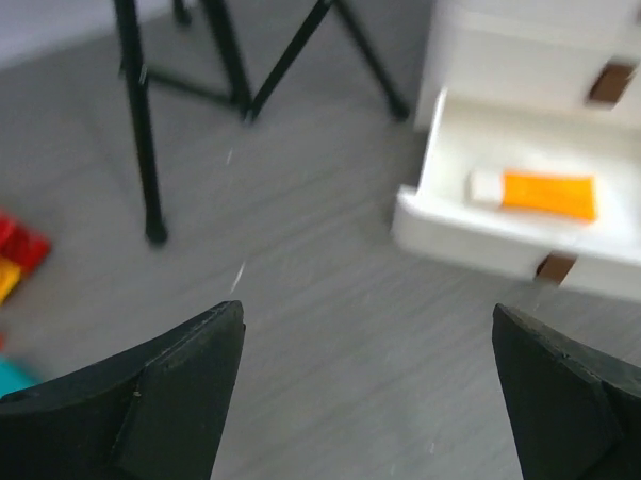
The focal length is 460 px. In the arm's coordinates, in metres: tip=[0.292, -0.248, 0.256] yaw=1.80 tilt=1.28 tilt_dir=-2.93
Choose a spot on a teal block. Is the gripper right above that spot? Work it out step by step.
Teal block: at (0, 380)
Going straight down, the gripper lands at: (356, 400)
Error right in the picture: about -0.265 m
Error up in the picture: about 0.009 m
Picture right, in the arm's axes = (cos(yaw), sin(yaw)) = (cos(1.80), sin(1.80)) = (-0.227, 0.974)
Picture up, in the arm's axes = (-sin(yaw), cos(yaw)) = (-0.974, -0.227)
Move = error right * picture right + error up * picture up = -0.265 * (-0.227, 0.974) + 0.009 * (-0.974, -0.227) = (0.051, -0.260) m
Goal = tip + move = (0.292, -0.248) + (0.051, -0.260) = (0.343, -0.508) m
Distance to move = sqrt(0.051^2 + (-0.260)^2) = 0.265 m
Lined up (within 0.02 m)? 0.265 >= 0.02, so no
